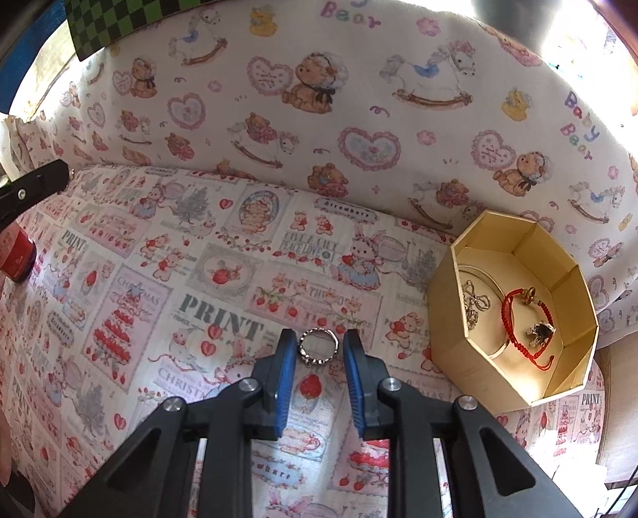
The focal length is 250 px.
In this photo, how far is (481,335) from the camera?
0.126 meters

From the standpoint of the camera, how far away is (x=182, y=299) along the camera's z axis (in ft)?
0.443

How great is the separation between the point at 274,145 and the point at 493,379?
18.3 centimetres

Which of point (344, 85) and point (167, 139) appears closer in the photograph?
point (344, 85)

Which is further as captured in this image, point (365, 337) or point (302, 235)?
point (302, 235)

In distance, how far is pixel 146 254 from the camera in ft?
0.488

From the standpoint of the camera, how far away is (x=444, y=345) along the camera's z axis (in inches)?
4.32

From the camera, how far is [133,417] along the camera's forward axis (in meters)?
0.093

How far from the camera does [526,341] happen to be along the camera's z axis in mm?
119

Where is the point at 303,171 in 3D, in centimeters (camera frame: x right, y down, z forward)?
(-1.1, -6.1, 16.9)

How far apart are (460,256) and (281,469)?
0.171 meters

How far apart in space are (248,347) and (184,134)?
16.6 centimetres

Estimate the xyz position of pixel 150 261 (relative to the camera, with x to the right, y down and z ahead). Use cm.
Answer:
(-11.5, 0.0, 14.6)

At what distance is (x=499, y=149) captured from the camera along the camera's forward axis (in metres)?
0.105

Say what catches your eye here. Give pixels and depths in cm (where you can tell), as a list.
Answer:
- silver chain (473,303)
- teddy-bear patterned fabric wall (363,138): 13.3 cm
- red cord bracelet (506,318)
- tan octagonal box (446,323): 11.3 cm
- silver ring (318,346)

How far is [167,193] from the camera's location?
0.583ft

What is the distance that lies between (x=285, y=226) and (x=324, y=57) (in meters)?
0.108

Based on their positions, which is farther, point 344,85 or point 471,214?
point 471,214
